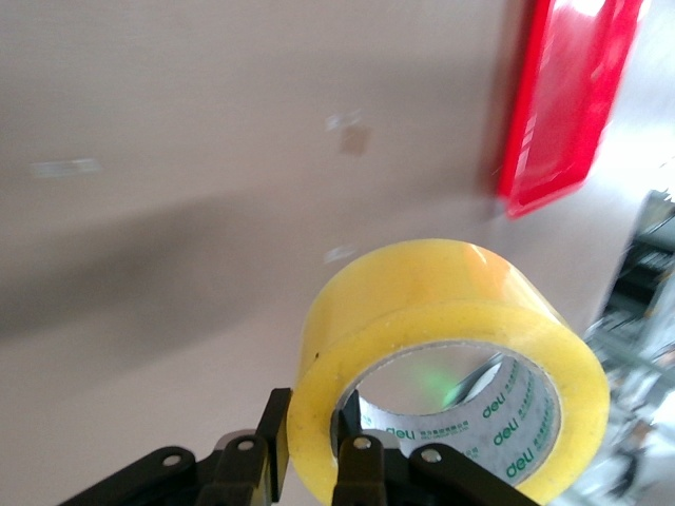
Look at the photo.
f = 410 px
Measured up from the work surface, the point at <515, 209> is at 19 millimeters.
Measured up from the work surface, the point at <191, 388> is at 0 millimeters.
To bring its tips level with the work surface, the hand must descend 191 millimeters.
